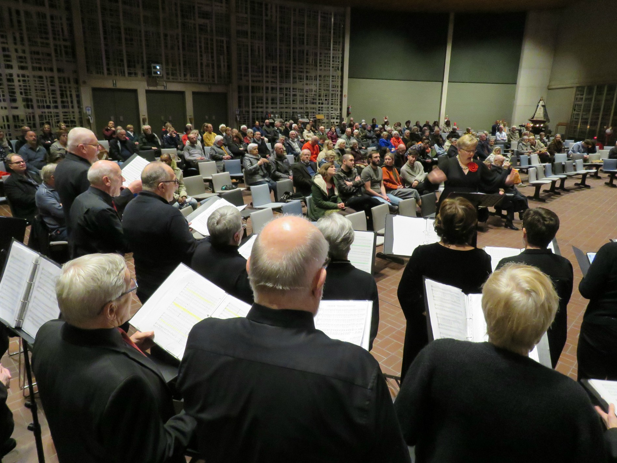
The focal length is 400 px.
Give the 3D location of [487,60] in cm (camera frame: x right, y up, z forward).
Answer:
(921, 879, 2050)

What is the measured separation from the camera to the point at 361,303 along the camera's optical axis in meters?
2.16

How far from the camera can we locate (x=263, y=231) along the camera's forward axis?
4.25 feet

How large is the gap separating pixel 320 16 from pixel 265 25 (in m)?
2.95

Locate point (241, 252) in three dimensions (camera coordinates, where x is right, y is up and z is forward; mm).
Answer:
(-551, -172, 3320)

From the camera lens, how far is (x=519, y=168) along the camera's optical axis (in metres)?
11.4

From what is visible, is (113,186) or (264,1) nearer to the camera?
(113,186)

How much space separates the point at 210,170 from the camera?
8.52 metres

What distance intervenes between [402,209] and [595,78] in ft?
58.4

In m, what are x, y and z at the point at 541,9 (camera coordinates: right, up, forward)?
(11.33, 10.80, 19.36)

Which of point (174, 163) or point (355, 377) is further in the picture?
point (174, 163)

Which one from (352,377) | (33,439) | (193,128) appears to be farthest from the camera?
(193,128)

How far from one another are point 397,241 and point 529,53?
20.7m

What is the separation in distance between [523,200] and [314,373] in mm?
7827

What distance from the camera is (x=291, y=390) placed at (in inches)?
40.4

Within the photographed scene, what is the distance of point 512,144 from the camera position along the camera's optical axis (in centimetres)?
1556

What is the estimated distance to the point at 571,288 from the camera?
236cm

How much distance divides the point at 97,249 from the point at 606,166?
13.8m

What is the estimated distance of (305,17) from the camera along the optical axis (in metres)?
17.4

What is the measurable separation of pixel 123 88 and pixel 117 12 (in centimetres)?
228

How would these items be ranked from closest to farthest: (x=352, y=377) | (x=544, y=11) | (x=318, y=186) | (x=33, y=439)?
1. (x=352, y=377)
2. (x=33, y=439)
3. (x=318, y=186)
4. (x=544, y=11)

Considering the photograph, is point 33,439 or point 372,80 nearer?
point 33,439

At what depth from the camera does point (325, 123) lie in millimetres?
19208
